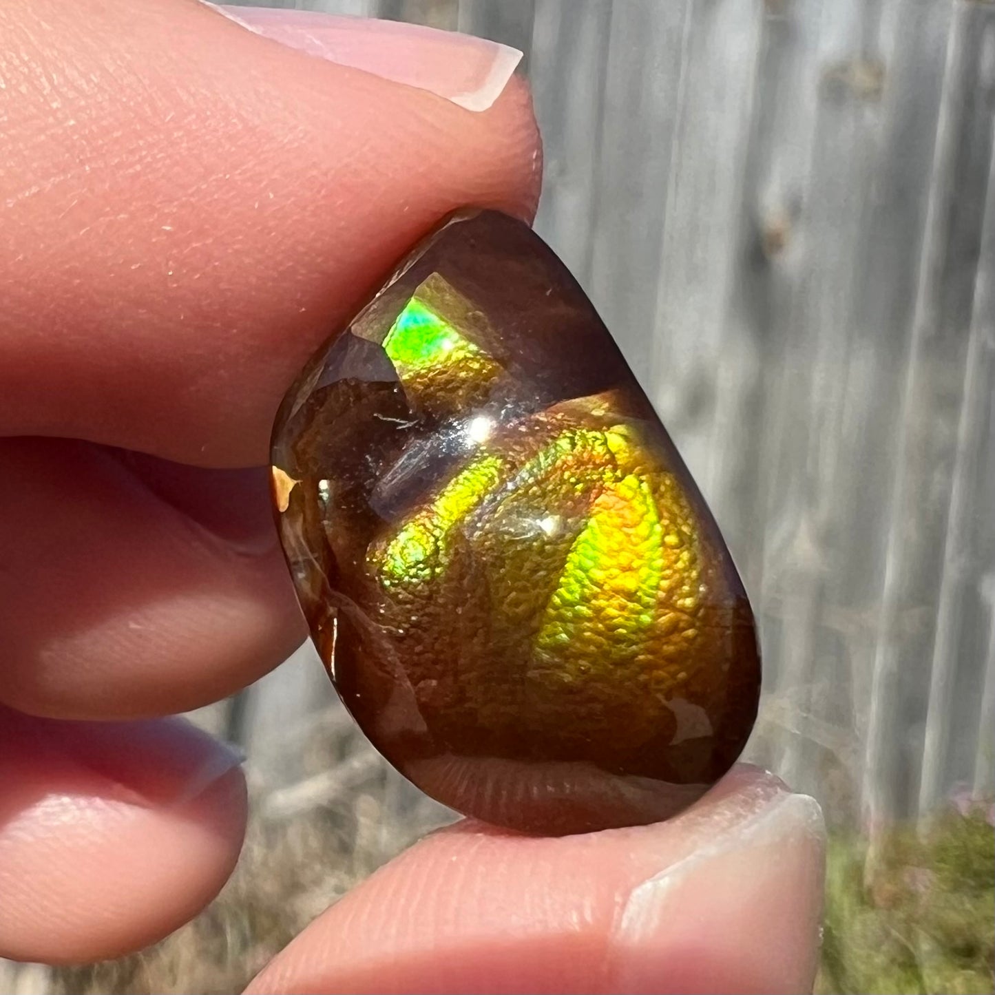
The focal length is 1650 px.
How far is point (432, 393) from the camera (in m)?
0.06
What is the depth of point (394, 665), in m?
0.06
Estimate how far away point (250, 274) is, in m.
0.07
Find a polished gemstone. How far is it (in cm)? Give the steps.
Position in the image: (511, 549)
Edge pixels: (397, 270), (631, 823)
Apparent span = √((631 − 397)² + (823 − 270)²) = 600 px
True span ≈ 2.2 cm
Distance from the camera = focal length × true span ÷ apparent span = 1650 × 2.2 ÷ 600 = 6.1 cm
